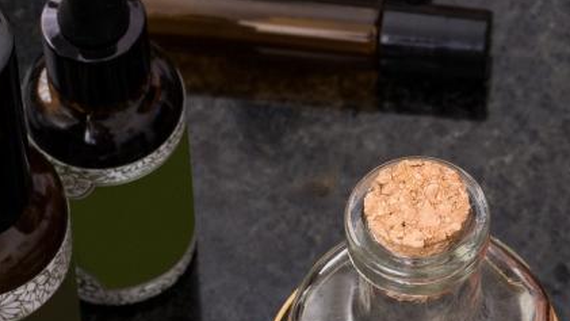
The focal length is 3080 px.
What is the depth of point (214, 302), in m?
0.709
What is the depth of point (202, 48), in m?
0.742
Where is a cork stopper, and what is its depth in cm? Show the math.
Pixel: (416, 207)
Edge pixels: (367, 225), (466, 190)
Apparent size = √((466 - 367)² + (225 - 190)²) = 105 px
Physical size ≈ 2.0 cm
Distance from the camera = focal length × physical size / apparent size = 3080 × 2.0 / 105 = 58.7 cm
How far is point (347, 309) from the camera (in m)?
0.621
